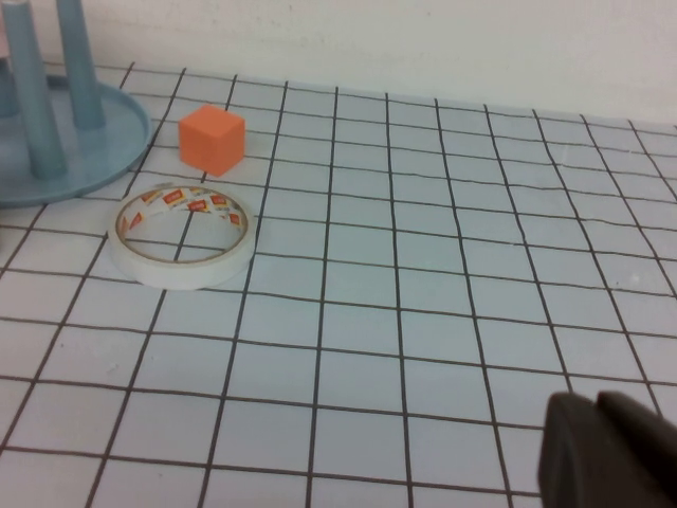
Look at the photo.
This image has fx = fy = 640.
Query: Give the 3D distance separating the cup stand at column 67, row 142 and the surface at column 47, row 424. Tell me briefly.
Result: That's roughly 8.6 inches.
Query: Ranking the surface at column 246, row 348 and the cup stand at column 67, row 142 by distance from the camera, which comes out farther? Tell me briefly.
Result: I'd go with the cup stand at column 67, row 142.
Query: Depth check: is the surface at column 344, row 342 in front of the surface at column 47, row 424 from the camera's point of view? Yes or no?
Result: No
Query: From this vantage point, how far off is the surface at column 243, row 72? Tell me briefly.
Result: About 20.9 inches from the camera.
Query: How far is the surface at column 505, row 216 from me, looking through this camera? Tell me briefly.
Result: The surface at column 505, row 216 sits about 17.0 inches away.
